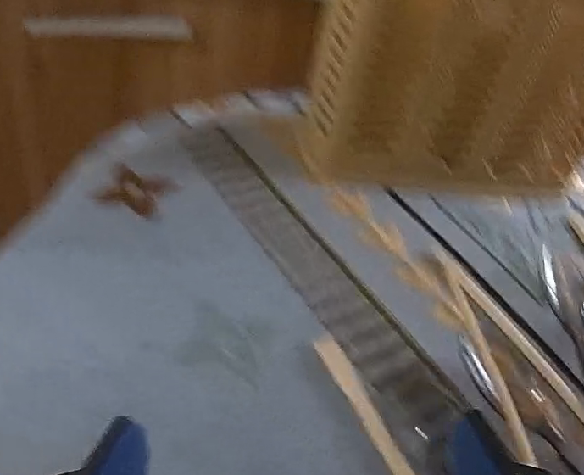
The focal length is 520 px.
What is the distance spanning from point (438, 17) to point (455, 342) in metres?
0.15

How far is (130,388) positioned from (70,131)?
348 mm

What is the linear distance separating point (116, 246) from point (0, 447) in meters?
0.10

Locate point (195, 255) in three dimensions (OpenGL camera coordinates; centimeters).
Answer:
(-4.3, -0.8, -22.7)

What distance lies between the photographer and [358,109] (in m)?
0.26

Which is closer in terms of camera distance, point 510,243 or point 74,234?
point 74,234

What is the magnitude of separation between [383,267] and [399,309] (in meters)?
0.03

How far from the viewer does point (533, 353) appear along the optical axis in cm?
21.6

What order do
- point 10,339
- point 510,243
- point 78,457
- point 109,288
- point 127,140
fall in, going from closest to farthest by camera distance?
point 78,457 → point 10,339 → point 109,288 → point 510,243 → point 127,140

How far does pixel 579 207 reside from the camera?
320 millimetres

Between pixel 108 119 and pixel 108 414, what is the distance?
13.43 inches

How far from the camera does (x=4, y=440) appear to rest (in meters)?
0.15

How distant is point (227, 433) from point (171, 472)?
24mm

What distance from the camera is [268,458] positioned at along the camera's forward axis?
0.16 m

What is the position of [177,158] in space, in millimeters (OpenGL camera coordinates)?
(-62, 44, -278)

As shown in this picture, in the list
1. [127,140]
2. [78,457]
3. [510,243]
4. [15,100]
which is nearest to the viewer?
[78,457]

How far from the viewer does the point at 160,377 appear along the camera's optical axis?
179 mm

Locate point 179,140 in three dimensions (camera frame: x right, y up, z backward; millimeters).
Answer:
(-64, 56, -291)

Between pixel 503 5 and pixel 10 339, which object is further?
pixel 503 5

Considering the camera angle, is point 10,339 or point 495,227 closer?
point 10,339

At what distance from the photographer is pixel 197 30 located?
0.39 meters

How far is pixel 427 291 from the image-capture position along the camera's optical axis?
0.773 ft

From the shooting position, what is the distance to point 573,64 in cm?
24.0
